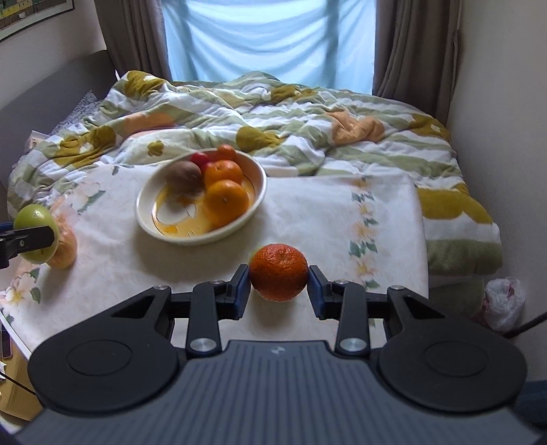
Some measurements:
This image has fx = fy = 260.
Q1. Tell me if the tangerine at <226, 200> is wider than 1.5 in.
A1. Yes

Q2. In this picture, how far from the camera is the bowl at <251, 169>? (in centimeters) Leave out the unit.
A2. 39.0

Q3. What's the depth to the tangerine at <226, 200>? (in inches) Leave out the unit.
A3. 11.9

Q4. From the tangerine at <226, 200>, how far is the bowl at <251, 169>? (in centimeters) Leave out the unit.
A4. 10.2

